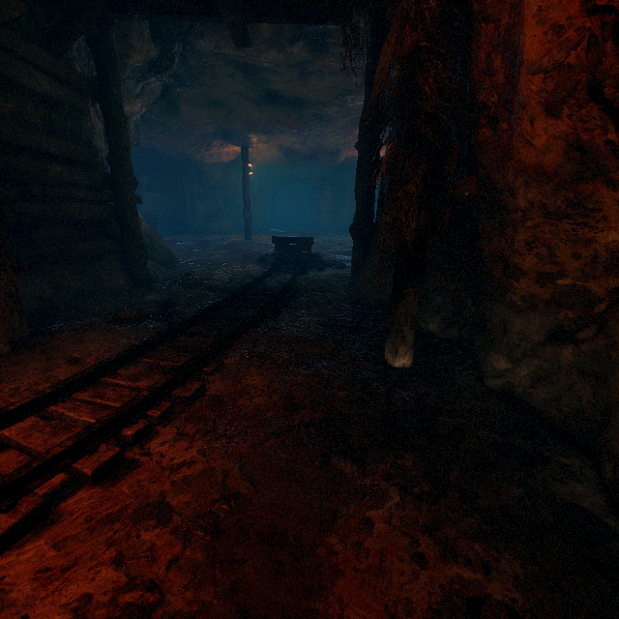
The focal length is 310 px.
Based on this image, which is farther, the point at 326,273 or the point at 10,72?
the point at 326,273

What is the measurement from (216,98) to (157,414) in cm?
1033

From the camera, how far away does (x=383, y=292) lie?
4.99m

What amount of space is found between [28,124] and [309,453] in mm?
5382

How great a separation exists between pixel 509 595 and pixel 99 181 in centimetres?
635

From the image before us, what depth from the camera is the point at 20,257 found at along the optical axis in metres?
3.54

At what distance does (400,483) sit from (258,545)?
2.92 ft

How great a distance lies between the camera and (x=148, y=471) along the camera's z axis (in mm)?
1944

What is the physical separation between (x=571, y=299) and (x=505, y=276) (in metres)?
0.51

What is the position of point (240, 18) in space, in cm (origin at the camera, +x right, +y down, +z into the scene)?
(-95, -401, 427)

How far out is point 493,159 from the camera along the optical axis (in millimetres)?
2414

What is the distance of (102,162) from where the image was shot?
5.36 meters

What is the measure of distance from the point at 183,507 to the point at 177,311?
3597 millimetres

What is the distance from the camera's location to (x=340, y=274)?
23.7 feet

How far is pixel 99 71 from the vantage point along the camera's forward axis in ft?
15.5

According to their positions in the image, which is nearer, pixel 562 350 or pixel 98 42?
pixel 562 350

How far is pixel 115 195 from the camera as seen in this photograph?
17.1ft

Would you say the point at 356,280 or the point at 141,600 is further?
the point at 356,280

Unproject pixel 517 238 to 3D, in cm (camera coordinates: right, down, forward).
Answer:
(152, -52, 226)

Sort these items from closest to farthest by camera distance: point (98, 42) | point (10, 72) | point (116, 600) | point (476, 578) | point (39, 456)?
point (116, 600)
point (476, 578)
point (39, 456)
point (10, 72)
point (98, 42)

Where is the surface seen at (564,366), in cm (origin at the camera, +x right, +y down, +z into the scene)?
(183, 41, 222)

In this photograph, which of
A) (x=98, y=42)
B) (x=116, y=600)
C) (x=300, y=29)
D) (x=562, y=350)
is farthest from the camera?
(x=300, y=29)

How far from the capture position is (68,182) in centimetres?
425
